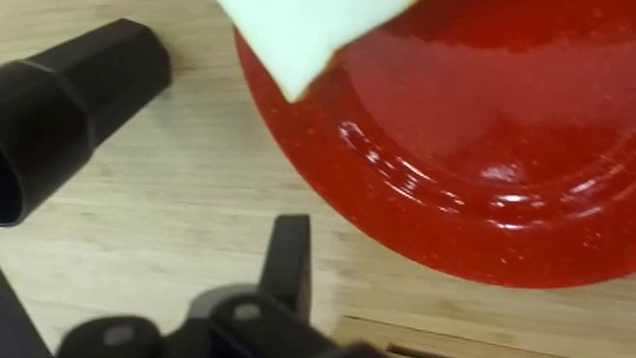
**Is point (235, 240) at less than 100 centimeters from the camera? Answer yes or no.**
Yes

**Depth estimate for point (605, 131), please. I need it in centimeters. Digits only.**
33.6

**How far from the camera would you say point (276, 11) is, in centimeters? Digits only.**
32.3

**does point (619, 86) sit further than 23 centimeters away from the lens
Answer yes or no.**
Yes

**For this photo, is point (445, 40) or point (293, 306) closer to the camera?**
point (293, 306)

